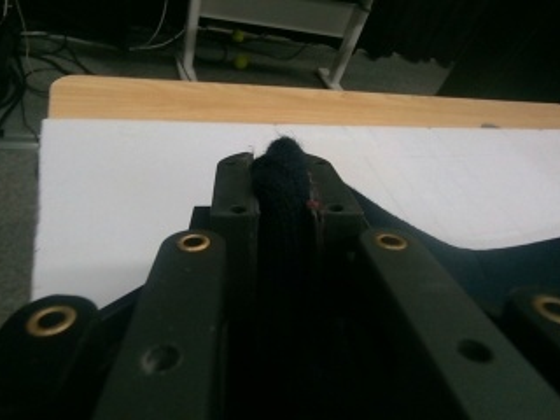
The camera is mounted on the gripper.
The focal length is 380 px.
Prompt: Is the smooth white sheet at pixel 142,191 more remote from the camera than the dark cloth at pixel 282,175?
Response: Yes

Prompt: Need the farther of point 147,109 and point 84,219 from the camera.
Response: point 147,109

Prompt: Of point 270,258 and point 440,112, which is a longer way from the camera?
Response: point 440,112

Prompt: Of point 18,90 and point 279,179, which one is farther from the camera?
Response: point 18,90

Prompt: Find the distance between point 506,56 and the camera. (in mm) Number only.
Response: 1277

